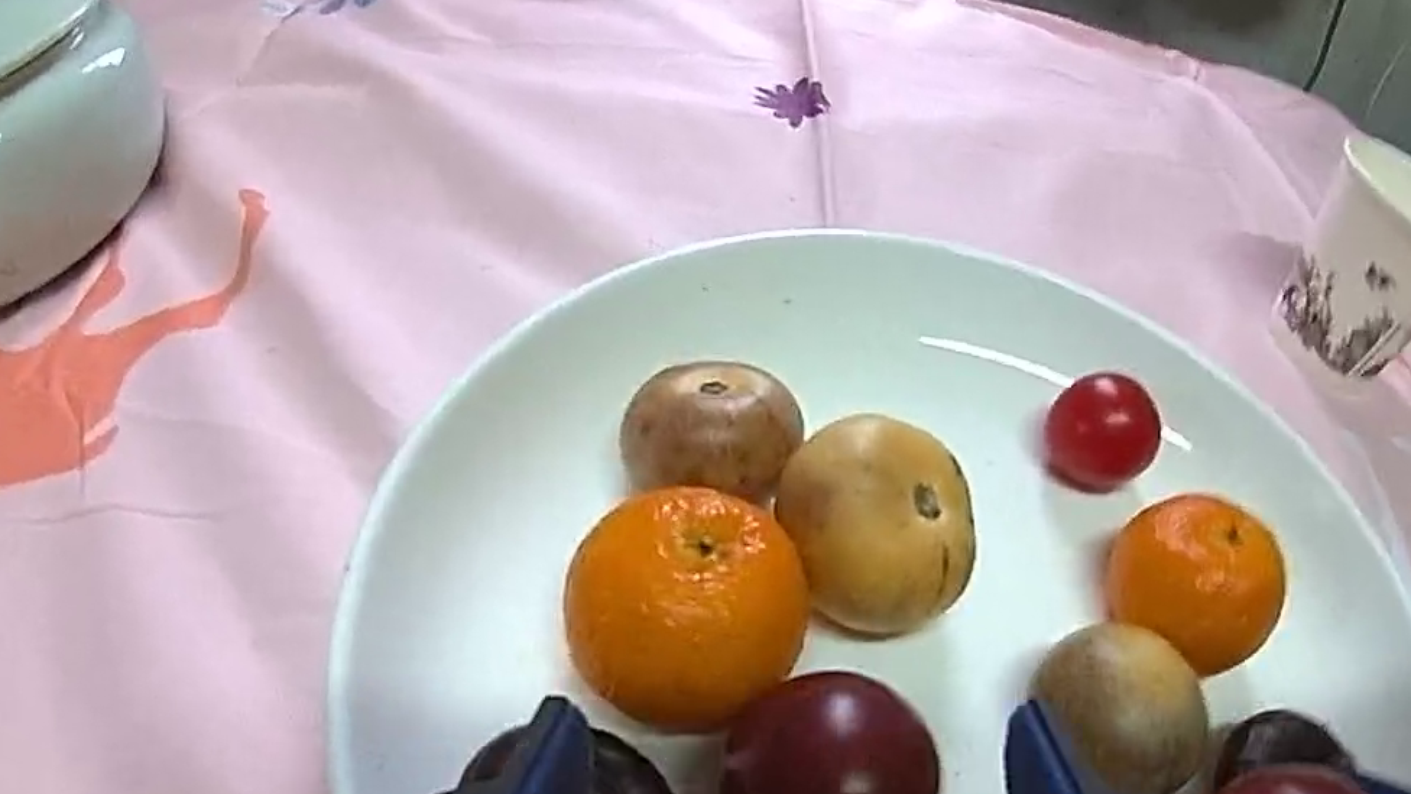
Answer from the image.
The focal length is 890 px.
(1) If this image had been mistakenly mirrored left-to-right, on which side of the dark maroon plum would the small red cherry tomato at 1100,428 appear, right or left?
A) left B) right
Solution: A) left
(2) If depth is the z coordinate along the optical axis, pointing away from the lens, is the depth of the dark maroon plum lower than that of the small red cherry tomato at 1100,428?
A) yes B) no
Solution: A) yes
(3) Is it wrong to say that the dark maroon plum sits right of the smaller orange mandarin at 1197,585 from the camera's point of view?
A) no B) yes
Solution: B) yes
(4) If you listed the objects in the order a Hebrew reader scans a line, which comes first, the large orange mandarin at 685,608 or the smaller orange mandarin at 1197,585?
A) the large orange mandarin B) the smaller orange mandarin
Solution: B) the smaller orange mandarin
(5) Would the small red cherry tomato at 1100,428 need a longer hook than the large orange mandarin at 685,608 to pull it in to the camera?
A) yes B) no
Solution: A) yes
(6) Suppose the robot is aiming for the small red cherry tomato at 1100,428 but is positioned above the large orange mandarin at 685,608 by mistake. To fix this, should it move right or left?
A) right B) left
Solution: A) right
